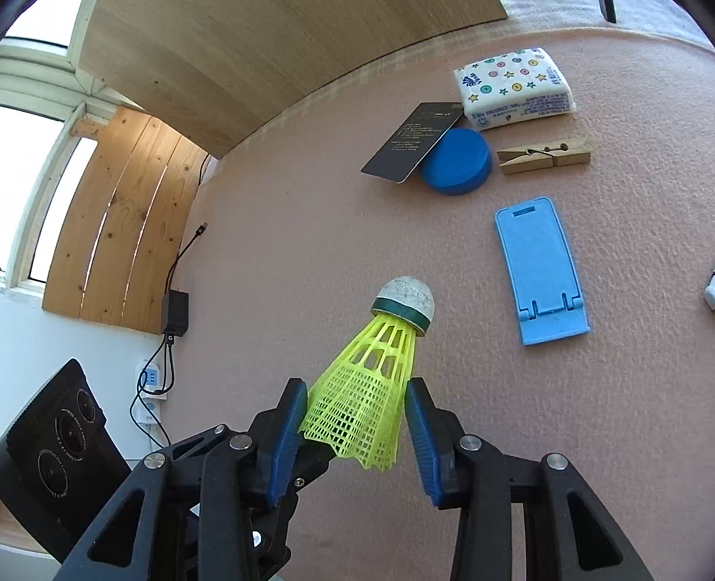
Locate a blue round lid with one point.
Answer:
(459,165)

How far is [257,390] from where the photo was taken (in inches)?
10.12

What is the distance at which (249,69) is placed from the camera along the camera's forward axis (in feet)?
1.002

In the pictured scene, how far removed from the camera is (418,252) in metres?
0.184

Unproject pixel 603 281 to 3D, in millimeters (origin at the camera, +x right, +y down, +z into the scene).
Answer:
(122, -7, 110)

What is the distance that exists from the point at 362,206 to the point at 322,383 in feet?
0.512

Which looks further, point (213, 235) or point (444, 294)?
point (213, 235)

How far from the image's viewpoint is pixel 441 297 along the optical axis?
0.167 m

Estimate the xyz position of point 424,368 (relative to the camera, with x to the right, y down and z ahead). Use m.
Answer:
(0.038, 0.044, 0.163)

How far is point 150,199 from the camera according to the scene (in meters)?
0.481

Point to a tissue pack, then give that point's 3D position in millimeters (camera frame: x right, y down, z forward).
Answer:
(514,88), at (94, -124, 131)

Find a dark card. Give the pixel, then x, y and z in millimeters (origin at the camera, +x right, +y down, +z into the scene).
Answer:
(413,141), at (39, -104, 187)

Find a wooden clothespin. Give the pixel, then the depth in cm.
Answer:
[543,156], 13.1 cm

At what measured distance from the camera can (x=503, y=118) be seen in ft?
0.494

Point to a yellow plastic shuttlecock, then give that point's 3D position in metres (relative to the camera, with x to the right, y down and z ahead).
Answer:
[368, 389], at (0.004, 0.035, 0.101)

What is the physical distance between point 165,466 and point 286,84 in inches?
16.96

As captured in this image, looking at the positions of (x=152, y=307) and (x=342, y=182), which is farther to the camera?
(x=152, y=307)

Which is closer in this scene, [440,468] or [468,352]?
[440,468]

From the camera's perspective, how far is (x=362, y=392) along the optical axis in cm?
10.0

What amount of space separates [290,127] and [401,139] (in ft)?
0.721

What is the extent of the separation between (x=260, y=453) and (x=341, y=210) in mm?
202

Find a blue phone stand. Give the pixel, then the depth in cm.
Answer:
(539,269), 13.0 cm

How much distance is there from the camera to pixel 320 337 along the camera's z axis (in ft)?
0.721
